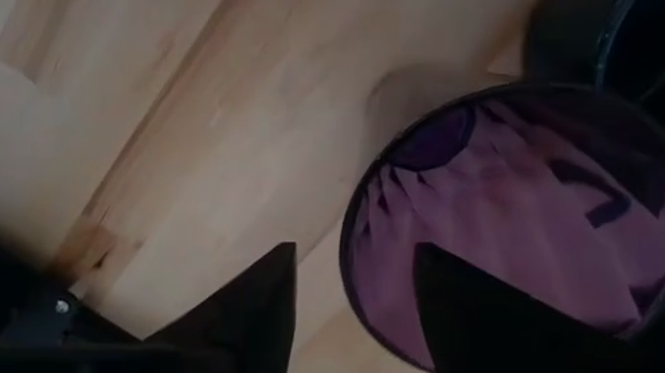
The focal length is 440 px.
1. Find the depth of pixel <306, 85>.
26.9 cm.
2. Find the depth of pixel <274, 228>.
30.5 cm.
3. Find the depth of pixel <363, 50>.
26.3 cm.
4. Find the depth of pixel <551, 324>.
6.5 cm.
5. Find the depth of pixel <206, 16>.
25.3 cm.
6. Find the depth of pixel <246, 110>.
27.4 cm.
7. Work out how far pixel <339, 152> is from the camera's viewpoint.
28.5 cm.
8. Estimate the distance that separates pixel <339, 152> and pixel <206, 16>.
11.5 cm.
